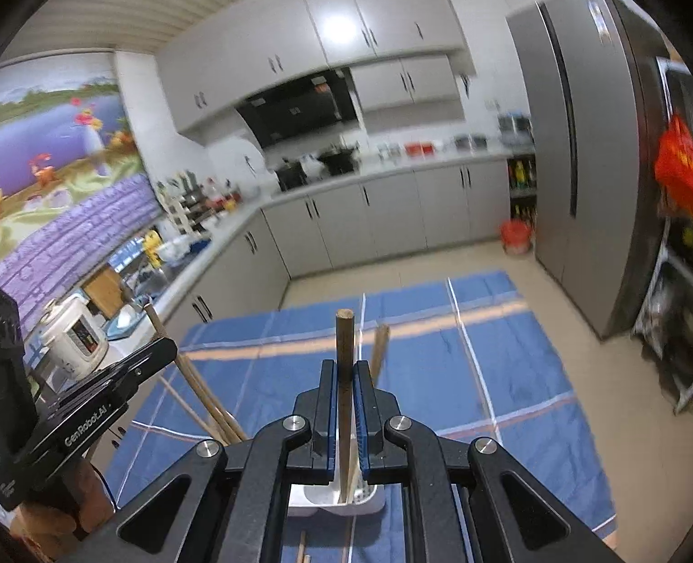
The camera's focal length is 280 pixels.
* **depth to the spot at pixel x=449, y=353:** 16 inches
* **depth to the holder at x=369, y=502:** 8 inches
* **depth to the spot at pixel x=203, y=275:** 49 inches
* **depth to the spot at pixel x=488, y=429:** 11 inches
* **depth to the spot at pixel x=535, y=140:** 50 inches
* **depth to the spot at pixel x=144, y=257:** 56 inches
